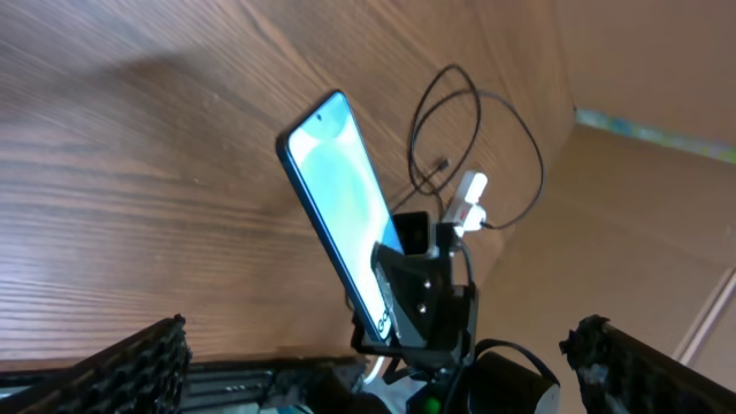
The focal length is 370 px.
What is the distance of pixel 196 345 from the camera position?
1.420 ft

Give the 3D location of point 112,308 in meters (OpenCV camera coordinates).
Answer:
(-0.240, 0.094, 0.346)

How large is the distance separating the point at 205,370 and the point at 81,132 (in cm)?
30.1

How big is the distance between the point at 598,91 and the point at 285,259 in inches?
32.45

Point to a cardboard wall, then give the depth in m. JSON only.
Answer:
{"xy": [644, 207], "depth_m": 0.906}

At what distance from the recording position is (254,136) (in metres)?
0.376

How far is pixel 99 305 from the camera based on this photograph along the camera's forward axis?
0.336 meters

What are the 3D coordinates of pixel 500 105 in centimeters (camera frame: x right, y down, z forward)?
(24.8, -19.3, 70.2)

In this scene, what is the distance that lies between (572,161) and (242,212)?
949 mm

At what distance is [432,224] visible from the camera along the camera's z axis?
1.132ft

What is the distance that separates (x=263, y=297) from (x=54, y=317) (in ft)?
0.696

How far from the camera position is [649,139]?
0.946 meters

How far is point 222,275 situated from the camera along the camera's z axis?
1.370 ft

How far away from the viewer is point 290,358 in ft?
1.858

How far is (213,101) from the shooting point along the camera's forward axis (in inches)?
13.10

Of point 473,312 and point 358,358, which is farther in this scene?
point 358,358

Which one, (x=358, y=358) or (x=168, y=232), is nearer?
(x=168, y=232)

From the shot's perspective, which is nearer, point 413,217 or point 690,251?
point 413,217

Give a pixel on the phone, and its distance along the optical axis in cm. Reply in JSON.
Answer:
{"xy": [339, 197], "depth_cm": 22.2}
